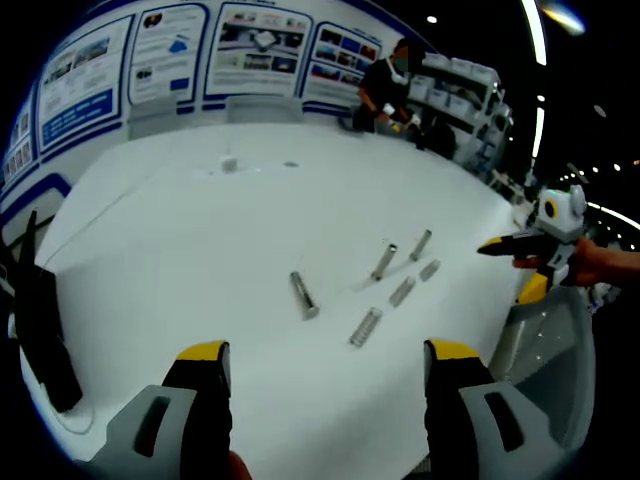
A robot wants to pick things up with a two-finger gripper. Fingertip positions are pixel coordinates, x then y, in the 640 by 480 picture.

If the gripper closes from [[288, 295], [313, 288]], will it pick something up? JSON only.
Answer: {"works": true}

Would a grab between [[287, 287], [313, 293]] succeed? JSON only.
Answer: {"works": false, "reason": "slips"}

